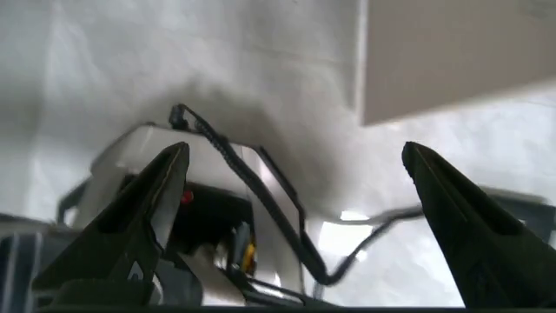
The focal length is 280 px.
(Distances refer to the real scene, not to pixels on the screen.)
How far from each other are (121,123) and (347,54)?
66.5 centimetres

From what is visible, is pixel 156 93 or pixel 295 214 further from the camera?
pixel 156 93

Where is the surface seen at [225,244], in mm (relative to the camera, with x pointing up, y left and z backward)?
(-165, 94, -522)

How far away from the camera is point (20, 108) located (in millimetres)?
803

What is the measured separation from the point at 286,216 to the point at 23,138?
830mm

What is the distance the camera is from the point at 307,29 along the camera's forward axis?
0.75m

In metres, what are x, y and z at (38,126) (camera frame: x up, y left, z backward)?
(0.086, 0.725, -0.861)

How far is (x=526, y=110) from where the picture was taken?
27.12 inches

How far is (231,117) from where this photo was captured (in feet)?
2.58

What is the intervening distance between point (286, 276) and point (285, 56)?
541mm

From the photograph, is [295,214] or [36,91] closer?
[295,214]

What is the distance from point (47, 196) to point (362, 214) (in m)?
0.95

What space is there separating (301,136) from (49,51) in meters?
0.79

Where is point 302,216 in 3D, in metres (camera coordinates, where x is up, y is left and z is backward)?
(-0.124, -0.053, -0.580)

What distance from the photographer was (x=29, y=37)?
0.78 m

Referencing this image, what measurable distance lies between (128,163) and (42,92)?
0.55m

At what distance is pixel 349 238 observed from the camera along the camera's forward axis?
76.2cm

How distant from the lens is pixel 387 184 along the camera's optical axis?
738mm

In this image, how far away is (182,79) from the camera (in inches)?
31.44

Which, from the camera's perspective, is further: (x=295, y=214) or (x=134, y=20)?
(x=134, y=20)

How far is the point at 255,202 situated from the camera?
1.712 ft
